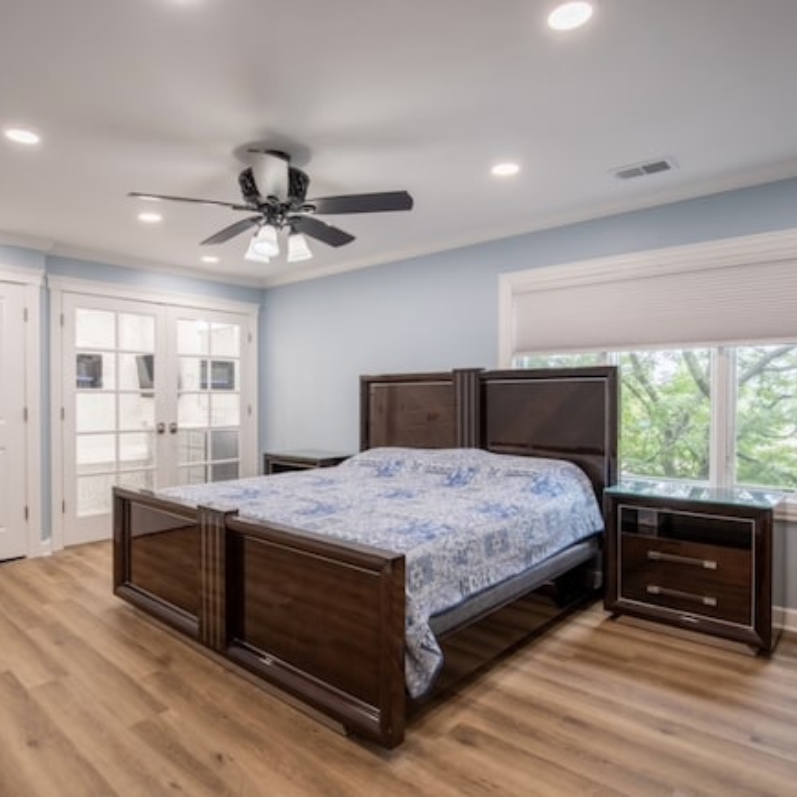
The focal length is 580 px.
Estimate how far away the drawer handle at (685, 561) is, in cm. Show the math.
Opposite edges: (646, 554), (717, 566)
Physical size: about 37.3 cm
Apparent size = sqrt((717 - 646)^2 + (566 - 554)^2) = 72 px
Distance from the camera = focal length * physical size / apparent size = 580 * 37.3 / 72 = 300.5 cm
